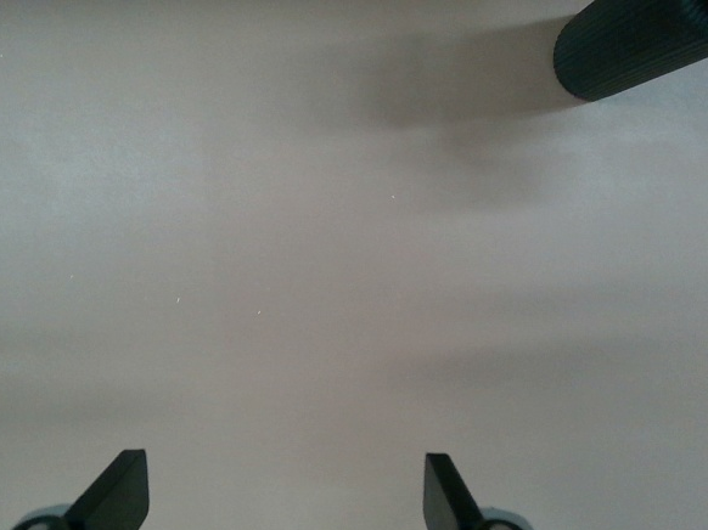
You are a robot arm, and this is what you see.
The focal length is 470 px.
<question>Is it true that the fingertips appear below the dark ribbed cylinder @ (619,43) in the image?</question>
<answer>yes</answer>
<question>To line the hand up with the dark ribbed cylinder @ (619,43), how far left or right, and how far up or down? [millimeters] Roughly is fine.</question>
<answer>265 to the right, 243 up</answer>
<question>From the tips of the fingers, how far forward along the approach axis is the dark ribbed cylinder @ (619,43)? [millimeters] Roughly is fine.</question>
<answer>258</answer>
